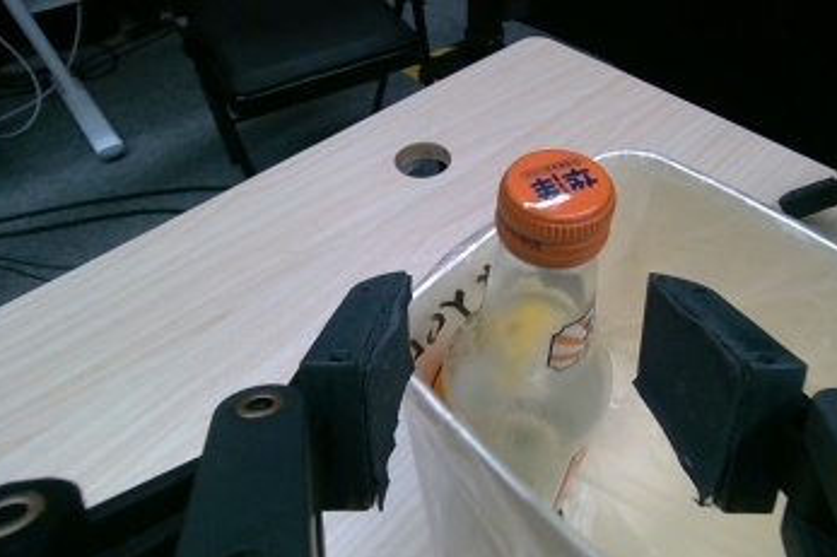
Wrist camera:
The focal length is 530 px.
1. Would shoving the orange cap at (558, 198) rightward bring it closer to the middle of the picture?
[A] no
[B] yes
[A]
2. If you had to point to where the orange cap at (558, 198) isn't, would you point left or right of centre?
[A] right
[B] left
[B]
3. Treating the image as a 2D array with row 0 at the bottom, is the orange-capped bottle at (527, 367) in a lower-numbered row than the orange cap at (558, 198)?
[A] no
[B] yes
[B]
